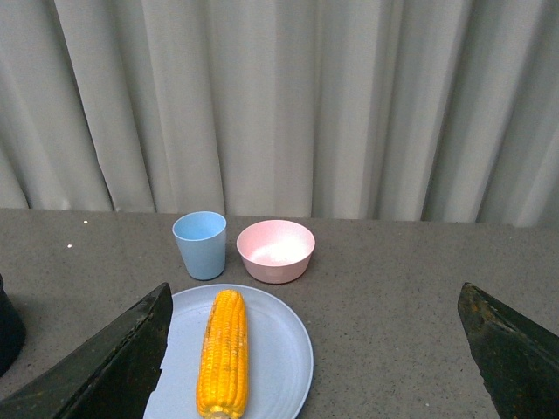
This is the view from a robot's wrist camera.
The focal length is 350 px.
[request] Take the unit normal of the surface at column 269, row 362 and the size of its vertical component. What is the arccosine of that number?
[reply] 2 degrees
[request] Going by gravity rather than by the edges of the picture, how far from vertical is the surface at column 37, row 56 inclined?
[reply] 2 degrees
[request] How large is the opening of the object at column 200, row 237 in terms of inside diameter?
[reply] 7 cm
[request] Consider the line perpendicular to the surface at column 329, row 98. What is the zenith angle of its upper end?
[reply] 90 degrees
